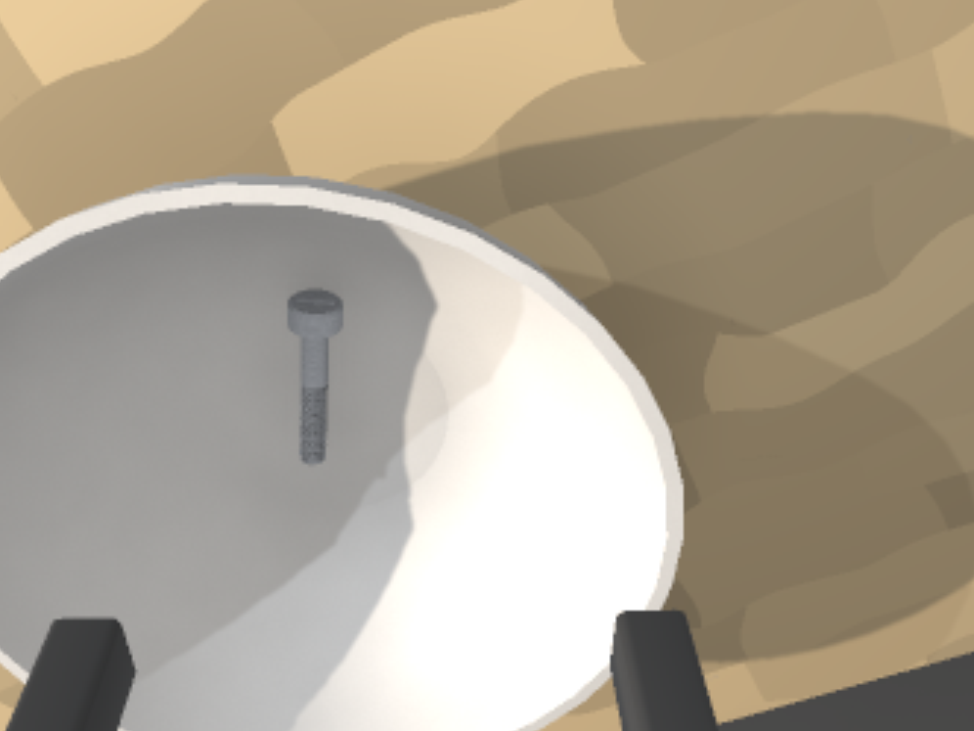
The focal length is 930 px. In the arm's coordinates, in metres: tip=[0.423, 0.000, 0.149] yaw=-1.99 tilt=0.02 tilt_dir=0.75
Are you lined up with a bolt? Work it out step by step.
Bolt: at (315, 327)
Where the gripper would land: (404, 302)
Gap right in the image ≈ -0.017 m
Gap up in the image ≈ 0.000 m
Image right, in the arm's axes = (cos(yaw), sin(yaw)) = (cos(-1.99), sin(-1.99)) = (-0.407, -0.913)
Image up, in the arm's axes = (-sin(yaw), cos(yaw)) = (0.913, -0.407)
Move = gap right × image right + gap up × image up = -0.017 × (-0.407, -0.913) + 0.000 × (0.913, -0.407) = (0.007, 0.016) m
Target = tip + move = (0.423, 0.000) + (0.007, 0.016) = (0.430, 0.016) m
Length of the move = √(0.007² + 0.016²) = 0.017 m
Lined up (within 0.02 m)? 0.017 < 0.02, so yes
